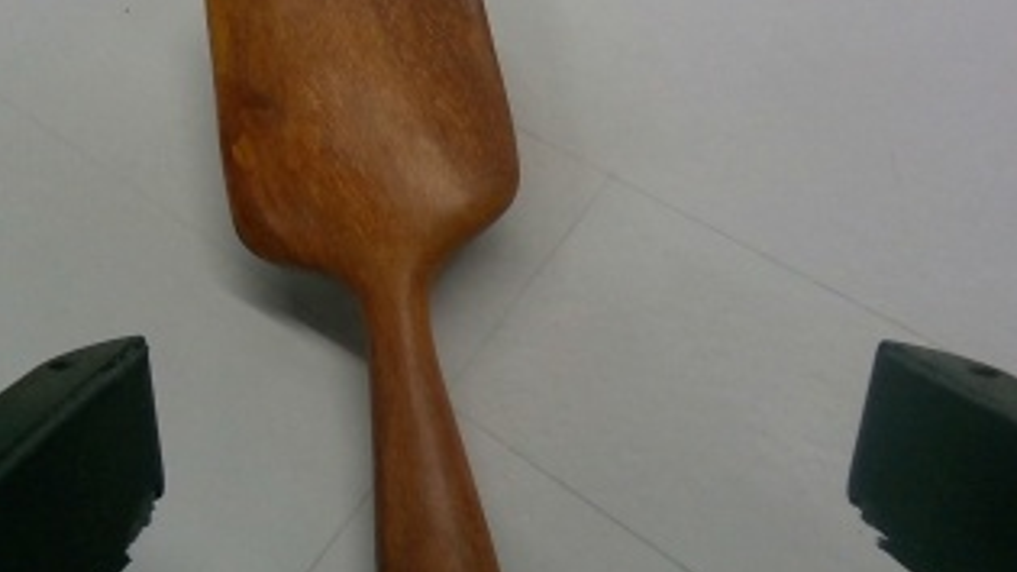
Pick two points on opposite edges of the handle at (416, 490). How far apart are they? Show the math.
Real size ≈ 2.4 cm
Opposite edges: (375, 496), (474, 482)
Size in pixels = √((474 - 375)² + (496 - 482)²) = 100 px
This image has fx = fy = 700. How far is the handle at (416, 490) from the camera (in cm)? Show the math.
Distance = focal length · real size / size in pixels = 700 · 2.4 / 100 = 16.8 cm
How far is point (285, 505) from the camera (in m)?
0.19
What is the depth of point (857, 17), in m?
0.24
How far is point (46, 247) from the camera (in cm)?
23.4
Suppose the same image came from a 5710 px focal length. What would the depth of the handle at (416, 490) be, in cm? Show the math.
Distance = focal length · real size / size in pixels = 5710 · 2.4 / 100 = 137.0 cm
